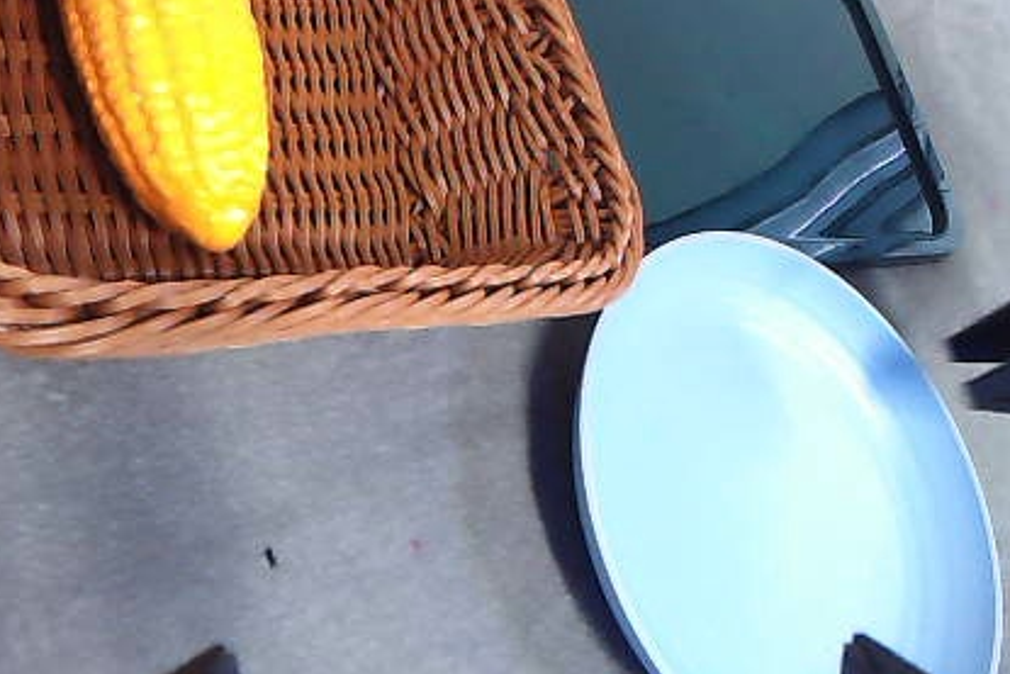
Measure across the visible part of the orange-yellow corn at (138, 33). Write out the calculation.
True size ≈ 4.3 cm
Edge pixels: (69, 47), (251, 12)
Size in pixels = √((251 - 69)² + (47 - 12)²) = 185 px
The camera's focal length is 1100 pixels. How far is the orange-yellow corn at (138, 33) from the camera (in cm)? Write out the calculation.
Distance from the camera = focal length · true size / size in pixels = 1100 · 4.3 / 185 = 25.6 cm
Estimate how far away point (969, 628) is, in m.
0.418
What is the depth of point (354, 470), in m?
0.312
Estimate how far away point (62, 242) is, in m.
0.276
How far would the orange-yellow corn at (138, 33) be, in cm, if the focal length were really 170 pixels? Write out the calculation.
Distance from the camera = focal length · true size / size in pixels = 170 · 4.3 / 185 = 4.0 cm
